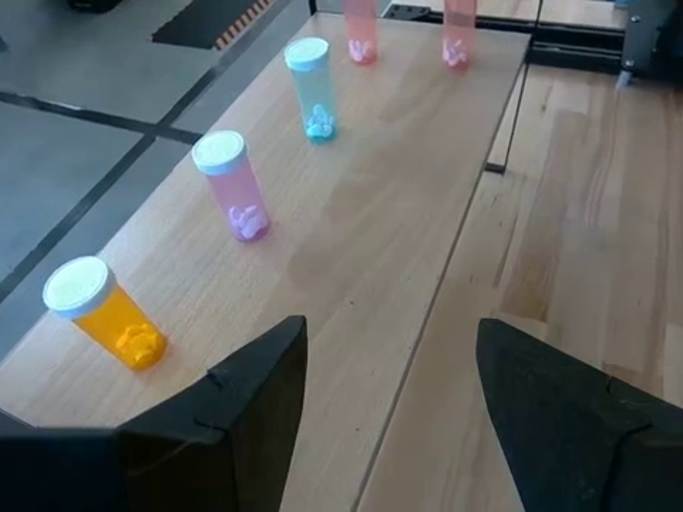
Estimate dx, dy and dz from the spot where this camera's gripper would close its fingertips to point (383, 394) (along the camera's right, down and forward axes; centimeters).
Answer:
(0.5, 4.2, 9.7)

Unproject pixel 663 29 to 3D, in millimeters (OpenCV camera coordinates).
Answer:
(376, -264, 519)

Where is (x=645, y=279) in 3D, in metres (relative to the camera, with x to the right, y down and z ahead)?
(0.262, 0.020, 0.384)

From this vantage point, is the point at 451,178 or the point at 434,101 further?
the point at 434,101

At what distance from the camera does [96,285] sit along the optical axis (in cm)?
18.6

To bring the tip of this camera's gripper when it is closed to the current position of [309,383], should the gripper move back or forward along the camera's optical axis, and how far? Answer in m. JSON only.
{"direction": "forward", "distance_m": 0.105}

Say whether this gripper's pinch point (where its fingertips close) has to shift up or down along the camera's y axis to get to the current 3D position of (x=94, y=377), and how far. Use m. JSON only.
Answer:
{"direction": "down", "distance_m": 0.040}

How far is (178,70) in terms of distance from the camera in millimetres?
2353

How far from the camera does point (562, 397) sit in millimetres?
70

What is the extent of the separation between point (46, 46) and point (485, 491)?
3257mm

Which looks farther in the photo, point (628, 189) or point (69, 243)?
point (69, 243)

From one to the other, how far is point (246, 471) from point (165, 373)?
0.18m

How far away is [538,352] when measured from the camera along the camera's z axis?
0.09 metres

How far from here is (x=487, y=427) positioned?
1.086 ft

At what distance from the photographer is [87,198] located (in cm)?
184.1

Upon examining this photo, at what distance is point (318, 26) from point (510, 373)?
15.93 inches

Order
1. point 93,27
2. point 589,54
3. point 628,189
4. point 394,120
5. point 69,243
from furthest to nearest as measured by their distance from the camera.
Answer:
point 93,27
point 69,243
point 589,54
point 628,189
point 394,120

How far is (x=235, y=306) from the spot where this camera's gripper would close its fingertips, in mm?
152

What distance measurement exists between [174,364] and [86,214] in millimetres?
1809

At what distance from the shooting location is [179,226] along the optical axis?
0.28 meters

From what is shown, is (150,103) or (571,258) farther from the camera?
(150,103)

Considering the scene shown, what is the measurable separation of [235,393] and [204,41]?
9.149 ft

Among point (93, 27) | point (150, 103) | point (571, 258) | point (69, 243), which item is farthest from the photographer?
point (93, 27)

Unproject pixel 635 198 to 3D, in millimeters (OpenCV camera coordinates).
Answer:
(287, -56, 437)

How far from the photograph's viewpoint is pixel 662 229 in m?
0.41

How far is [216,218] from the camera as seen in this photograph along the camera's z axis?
0.936 feet

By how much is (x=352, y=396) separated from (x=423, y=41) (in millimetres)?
299
